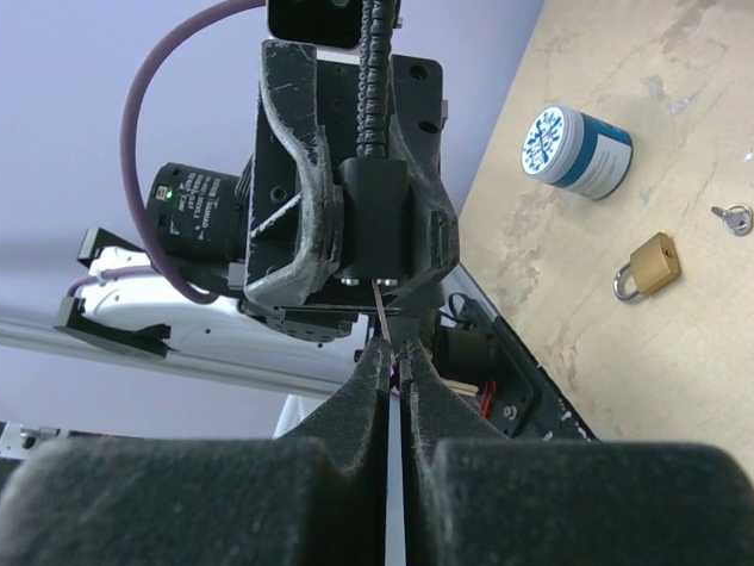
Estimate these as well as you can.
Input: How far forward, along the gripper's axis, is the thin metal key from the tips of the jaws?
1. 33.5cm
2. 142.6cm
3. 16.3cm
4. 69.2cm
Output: 3.
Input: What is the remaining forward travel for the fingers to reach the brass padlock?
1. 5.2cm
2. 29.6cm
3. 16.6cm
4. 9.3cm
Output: 3.
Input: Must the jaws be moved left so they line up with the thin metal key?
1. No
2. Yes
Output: 1.
